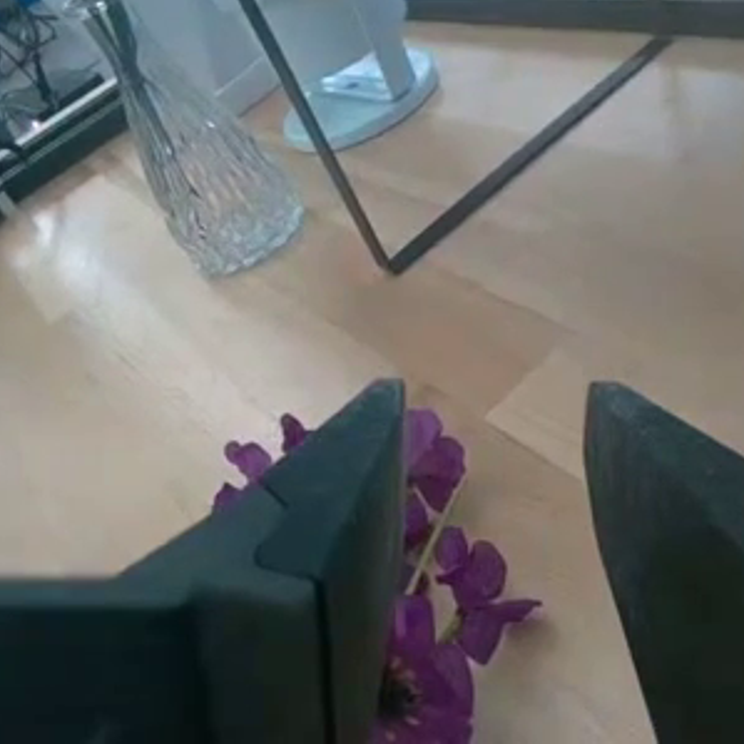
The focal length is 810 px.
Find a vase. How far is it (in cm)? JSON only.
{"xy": [227, 195], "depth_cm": 41.1}
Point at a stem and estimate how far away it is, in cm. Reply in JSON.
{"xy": [426, 556], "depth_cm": 21.4}
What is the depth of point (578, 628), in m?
0.20
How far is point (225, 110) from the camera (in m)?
0.41
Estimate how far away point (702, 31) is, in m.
0.42
